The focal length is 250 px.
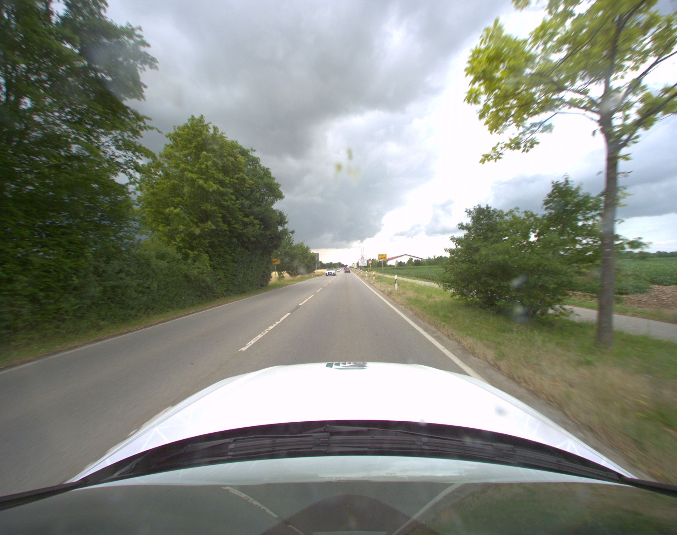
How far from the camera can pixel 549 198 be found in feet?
17.3

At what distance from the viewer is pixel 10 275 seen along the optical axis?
5.56 m

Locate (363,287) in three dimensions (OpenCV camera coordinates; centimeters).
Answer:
(162, 171, 2044)

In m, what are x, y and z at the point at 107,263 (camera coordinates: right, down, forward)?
(-7.35, -0.06, 7.91)

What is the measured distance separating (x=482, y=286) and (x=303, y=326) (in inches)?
209

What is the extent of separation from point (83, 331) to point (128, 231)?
355 cm

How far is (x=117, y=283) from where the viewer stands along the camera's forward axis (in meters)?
8.14

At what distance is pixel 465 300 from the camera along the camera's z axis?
356 inches

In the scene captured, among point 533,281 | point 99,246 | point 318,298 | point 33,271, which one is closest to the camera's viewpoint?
point 533,281

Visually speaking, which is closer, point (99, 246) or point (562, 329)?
point (562, 329)

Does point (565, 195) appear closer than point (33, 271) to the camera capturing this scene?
Yes

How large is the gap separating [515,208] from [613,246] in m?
1.92

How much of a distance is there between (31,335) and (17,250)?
84.1 inches

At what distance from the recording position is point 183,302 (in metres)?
11.6

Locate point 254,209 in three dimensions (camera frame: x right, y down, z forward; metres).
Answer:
(-5.85, -3.70, 16.73)

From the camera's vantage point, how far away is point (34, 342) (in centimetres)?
615

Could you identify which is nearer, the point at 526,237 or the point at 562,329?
the point at 562,329

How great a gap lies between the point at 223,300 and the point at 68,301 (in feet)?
24.1

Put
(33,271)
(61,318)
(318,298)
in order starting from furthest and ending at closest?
(318,298), (61,318), (33,271)

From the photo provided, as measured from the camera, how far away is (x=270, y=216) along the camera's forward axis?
57.0ft

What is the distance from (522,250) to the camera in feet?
19.1

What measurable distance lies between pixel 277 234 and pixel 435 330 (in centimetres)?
1703

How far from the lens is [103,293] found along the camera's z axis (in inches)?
304
